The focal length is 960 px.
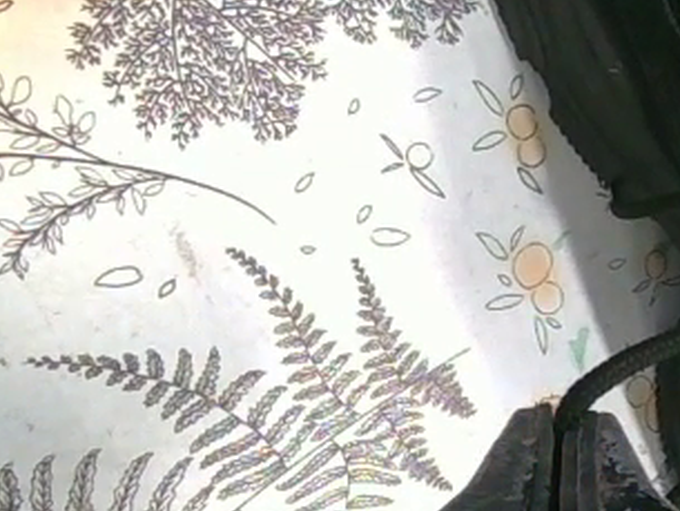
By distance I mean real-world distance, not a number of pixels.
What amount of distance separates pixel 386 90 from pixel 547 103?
4.5cm

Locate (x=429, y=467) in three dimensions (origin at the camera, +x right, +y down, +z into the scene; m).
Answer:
(0.021, 0.051, 0.233)

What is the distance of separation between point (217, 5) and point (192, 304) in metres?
0.06

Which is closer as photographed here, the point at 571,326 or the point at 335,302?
the point at 335,302

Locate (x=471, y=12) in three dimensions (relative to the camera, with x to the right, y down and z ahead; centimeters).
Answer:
(3.3, -6.0, 24.0)

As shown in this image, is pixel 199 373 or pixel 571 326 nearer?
pixel 199 373

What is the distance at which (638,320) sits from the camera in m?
0.26

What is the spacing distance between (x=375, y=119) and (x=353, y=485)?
0.09 m

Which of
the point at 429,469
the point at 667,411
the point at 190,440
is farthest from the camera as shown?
the point at 667,411

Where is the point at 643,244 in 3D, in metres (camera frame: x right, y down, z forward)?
(0.085, -0.004, 0.262)

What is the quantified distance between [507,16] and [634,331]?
9.2cm

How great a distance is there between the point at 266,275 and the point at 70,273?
3.9 centimetres

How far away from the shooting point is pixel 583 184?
253mm

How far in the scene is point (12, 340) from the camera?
19.8cm

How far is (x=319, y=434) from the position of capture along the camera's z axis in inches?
8.73

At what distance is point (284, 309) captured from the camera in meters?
0.22

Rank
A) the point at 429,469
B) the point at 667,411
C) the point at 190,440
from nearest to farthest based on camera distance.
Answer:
the point at 190,440, the point at 429,469, the point at 667,411

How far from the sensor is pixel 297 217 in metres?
0.22

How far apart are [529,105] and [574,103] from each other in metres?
0.01

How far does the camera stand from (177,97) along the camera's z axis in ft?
0.69

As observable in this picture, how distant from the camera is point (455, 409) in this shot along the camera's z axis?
23.6cm

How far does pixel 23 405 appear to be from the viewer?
19.9 cm
